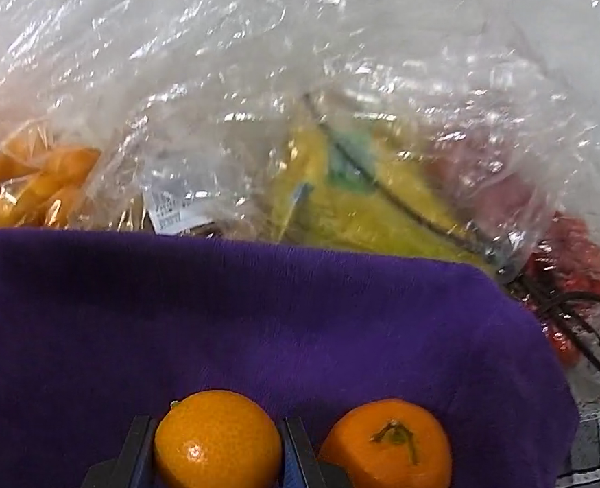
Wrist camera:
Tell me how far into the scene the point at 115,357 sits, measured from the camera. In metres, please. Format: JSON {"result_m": 0.160}
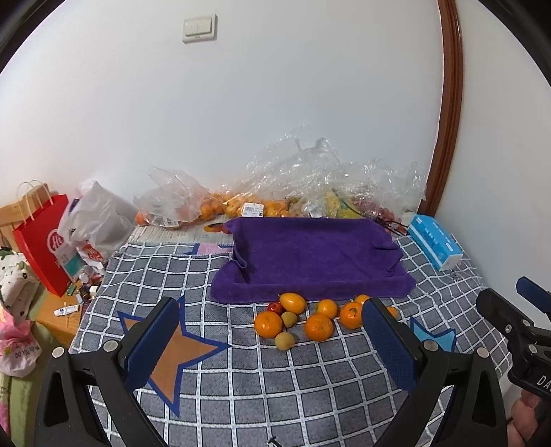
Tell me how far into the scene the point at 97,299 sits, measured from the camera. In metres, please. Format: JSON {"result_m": 0.282}
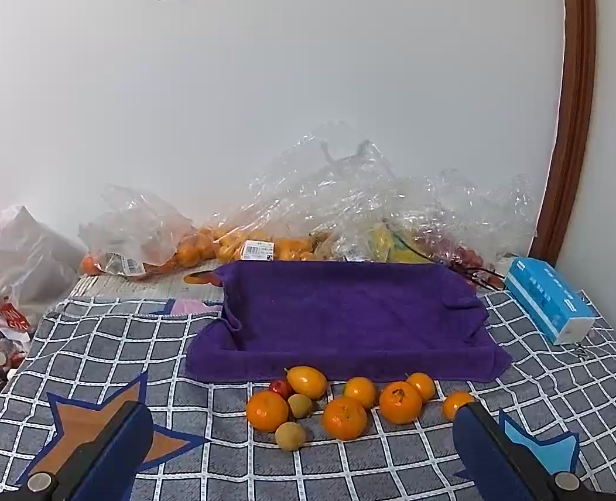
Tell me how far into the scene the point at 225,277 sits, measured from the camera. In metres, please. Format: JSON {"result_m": 0.498}
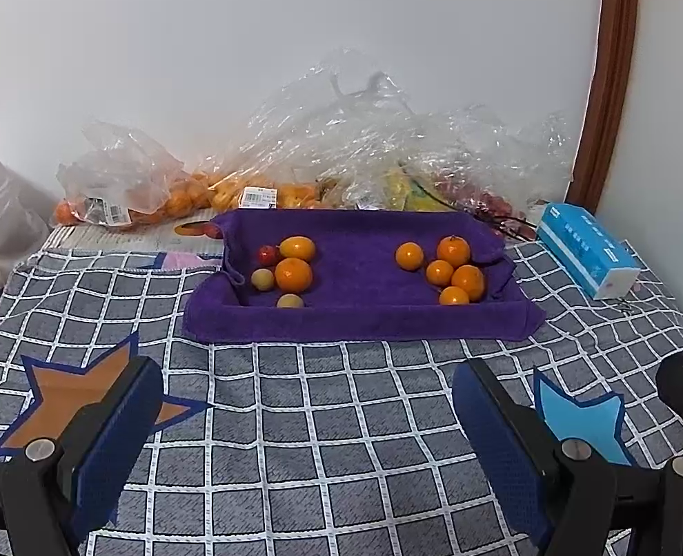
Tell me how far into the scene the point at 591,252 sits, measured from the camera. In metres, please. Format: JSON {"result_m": 0.501}
